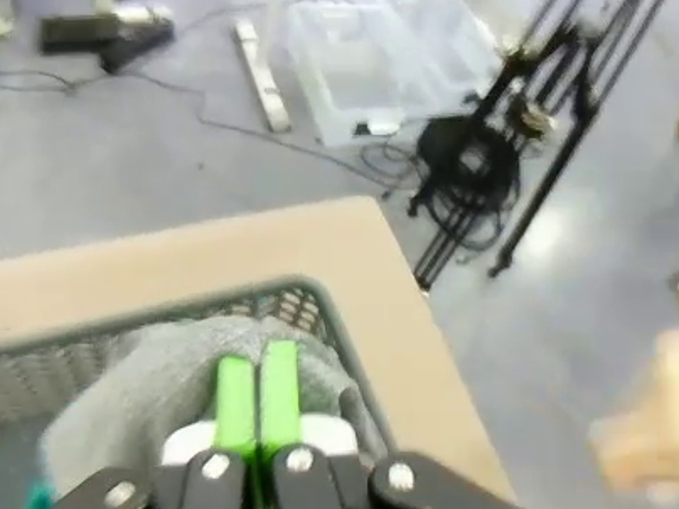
Which object lies further away from the lens, point [637, 241] or point [528, 349]?
Answer: point [637, 241]
what is distance between point [528, 349] and point [582, 361]
Measure in cm.
Answer: 15
Point [359, 494] closer than point [110, 46]?
Answer: yes
depth of point [610, 358]
Measure in cm.
Answer: 146
If I'm looking through this camera, how far away is point [629, 305]? Measure in cm.
Answer: 156
I want to know how far point [582, 361] is from the camera. Measure in cm.
Answer: 145
